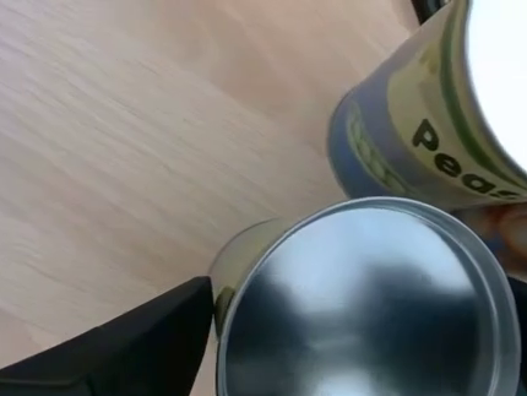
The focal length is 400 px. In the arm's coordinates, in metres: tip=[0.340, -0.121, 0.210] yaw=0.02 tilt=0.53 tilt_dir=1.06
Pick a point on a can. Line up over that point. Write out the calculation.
Can: pixel (359, 325)
Spot straight below the gripper: (359, 289)
Error right in the image ~ -0.006 m
Error up in the image ~ -0.007 m
Image right, in the arm's axes = (cos(yaw), sin(yaw)) = (cos(0.02), sin(0.02)) = (1.000, 0.020)
Image up, in the arm's axes = (-sin(yaw), cos(yaw)) = (-0.020, 1.000)
Move = error right * image right + error up * image up = -0.006 * (1.000, 0.020) + (-0.007) * (-0.020, 1.000) = (-0.006, -0.007) m
Goal = tip + move = (0.340, -0.121) + (-0.006, -0.007) = (0.334, -0.128) m
Distance to move = sqrt((-0.006)**2 + (-0.007)**2) = 0.009 m
Lined up before the move (within 0.02 m)? 0.009 < 0.02, so yes
